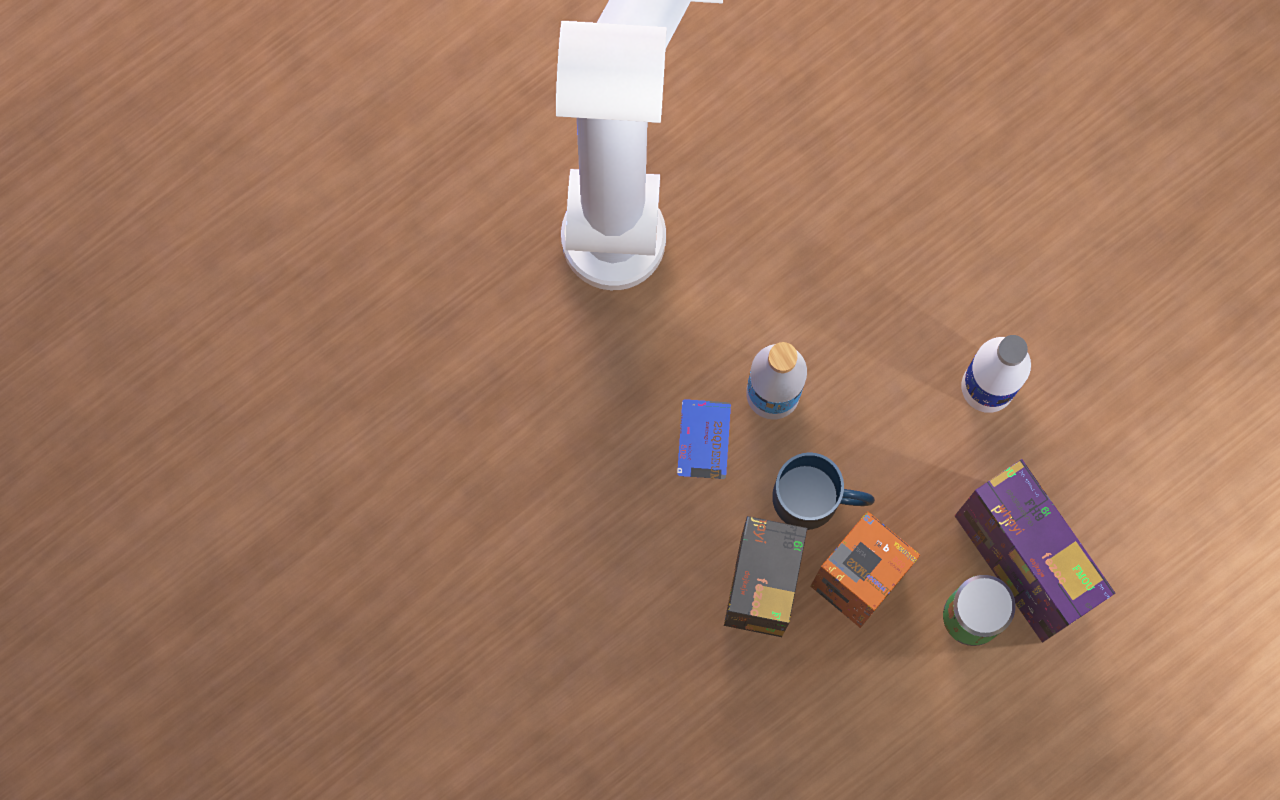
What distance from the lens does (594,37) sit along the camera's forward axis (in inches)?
112.74

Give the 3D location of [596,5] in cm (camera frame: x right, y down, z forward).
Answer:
(-4.9, -44.7, 356.8)

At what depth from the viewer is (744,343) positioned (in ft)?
11.501

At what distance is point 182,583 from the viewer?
346.0 cm

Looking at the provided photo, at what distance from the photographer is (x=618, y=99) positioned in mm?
2864

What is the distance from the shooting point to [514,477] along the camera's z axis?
137.02 inches

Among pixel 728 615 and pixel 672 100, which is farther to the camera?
pixel 672 100

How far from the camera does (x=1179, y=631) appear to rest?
3455mm

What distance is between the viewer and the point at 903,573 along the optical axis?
3.262 m

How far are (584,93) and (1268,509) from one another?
3.429ft

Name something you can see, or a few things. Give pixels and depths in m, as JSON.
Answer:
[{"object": "bottle", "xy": [996, 373], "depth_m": 3.328}, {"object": "card", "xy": [704, 439], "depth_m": 3.487}]

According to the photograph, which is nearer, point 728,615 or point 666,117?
point 728,615

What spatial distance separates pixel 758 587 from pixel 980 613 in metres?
0.242

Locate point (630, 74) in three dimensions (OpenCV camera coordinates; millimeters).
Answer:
(-9, -295, 2854)

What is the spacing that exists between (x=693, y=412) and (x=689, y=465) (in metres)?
0.060

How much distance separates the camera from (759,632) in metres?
3.448

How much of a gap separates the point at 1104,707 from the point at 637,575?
53.1 centimetres
